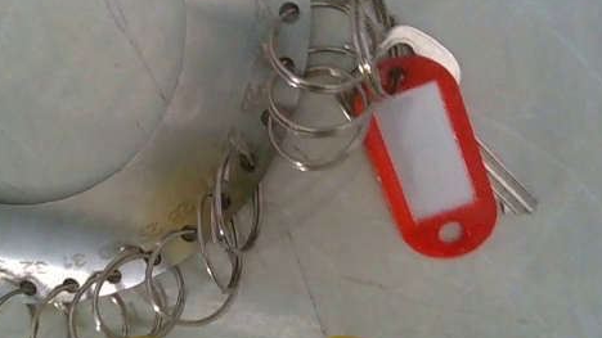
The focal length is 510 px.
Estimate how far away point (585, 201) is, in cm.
11.5
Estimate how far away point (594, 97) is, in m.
0.11
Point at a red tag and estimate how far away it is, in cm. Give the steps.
Position in the image: (422, 145)
Endpoints: (377, 173), (475, 141)
Size in pixels = √((475 − 377)² + (173 − 141)²) = 103 px
Actual size ≈ 2.2 cm
Depth = focal length × actual size / size in pixels = 510 × 2.2 / 103 = 10.9 cm
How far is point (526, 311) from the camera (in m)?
0.12
